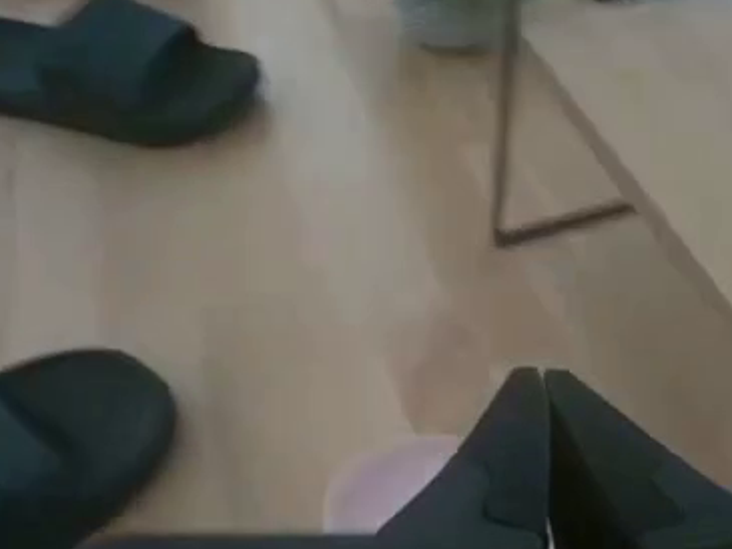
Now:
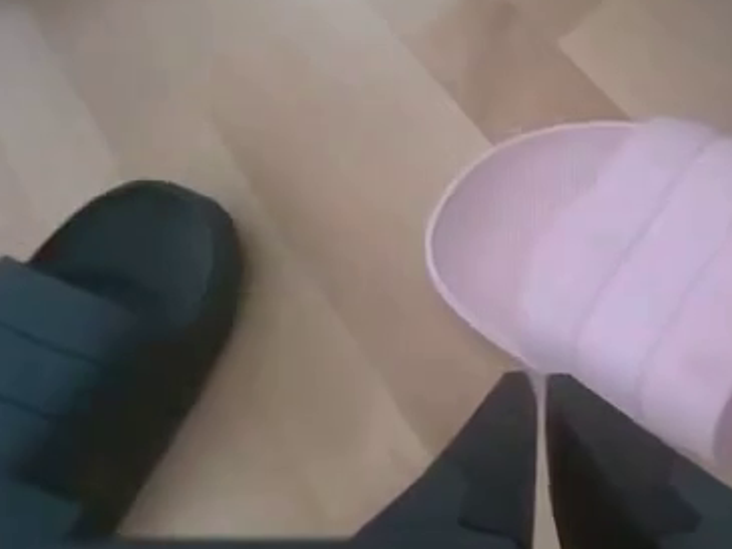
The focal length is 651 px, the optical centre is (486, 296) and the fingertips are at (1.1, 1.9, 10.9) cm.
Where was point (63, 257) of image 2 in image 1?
[14, 386]
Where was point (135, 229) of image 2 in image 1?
[90, 388]
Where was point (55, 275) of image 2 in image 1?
[1, 400]
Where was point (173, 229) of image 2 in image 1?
[122, 398]
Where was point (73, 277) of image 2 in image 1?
[17, 407]
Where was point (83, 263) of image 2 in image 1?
[30, 400]
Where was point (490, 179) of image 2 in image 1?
[400, 461]
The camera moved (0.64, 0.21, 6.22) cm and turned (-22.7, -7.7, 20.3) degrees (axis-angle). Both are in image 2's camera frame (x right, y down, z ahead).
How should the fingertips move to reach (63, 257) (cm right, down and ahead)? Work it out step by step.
Match in image 1: (14, 386)
Lens distortion: small
Without the rotation = (14, 386) rotated by (22.7, 7.7, -20.3) degrees = (153, 263)
Parallax in x = 153 - 63 = 90 px
Pixels from centre = 153 - 486 = -333 px
Depth = (focal length * move right - pixels from centre * move ahead) / parallax = (651 * 0.64 - (-333) * 6.22) / 90 = (416.64 - (-2071.26)) / 90 = 2487.9 / 90 = 27.6 cm
Right of the camera: about -18.1 cm
Down from the camera: about -1.7 cm
From the fingertips = (right, down, depth) - fingertips = (-18.1, -1.7, 27.6) - (1.1, 1.9, 10.9) = (-19.2, -3.6, 16.7) cm
Between the fingers? no
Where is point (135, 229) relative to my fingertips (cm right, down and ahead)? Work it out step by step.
Match in image 1: (90, 388)
Lens distortion: small
Without the rotation = (90, 388) rotated by (22.7, 7.7, -20.3) degrees = (213, 243)
Parallax in x = 213 - 135 = 78 px
Pixels from centre = 213 - 486 = -273 px
Depth = (focal length * move right - pixels from centre * move ahead) / parallax = (651 * 0.64 - (-273) * 6.22) / 78 = (416.64 - (-1698.06)) / 78 = 2114.7 / 78 = 27.1 cm
Right of the camera = (x - centre x) * depth / focal length = (135 - 486) * 27.1 / 651 = -14.6 cm
Down from the camera = (y - centre y) * depth / focal length = (229 - 296) * 27.1 / 651 = -2.8 cm
From the fingertips = (right, down, depth) - fingertips = (-14.6, -2.8, 27.1) - (1.1, 1.9, 10.9) = (-15.7, -4.7, 16.2) cm
Between the fingers? no
